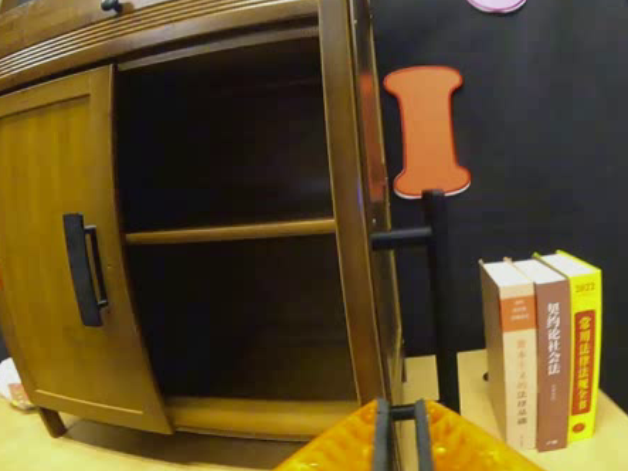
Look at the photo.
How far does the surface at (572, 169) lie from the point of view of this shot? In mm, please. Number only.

916

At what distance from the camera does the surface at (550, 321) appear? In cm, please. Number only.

48

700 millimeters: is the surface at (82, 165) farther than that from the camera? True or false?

false

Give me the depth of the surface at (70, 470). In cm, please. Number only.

56

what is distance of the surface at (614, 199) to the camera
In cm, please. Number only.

90

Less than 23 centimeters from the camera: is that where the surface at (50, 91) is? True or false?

false

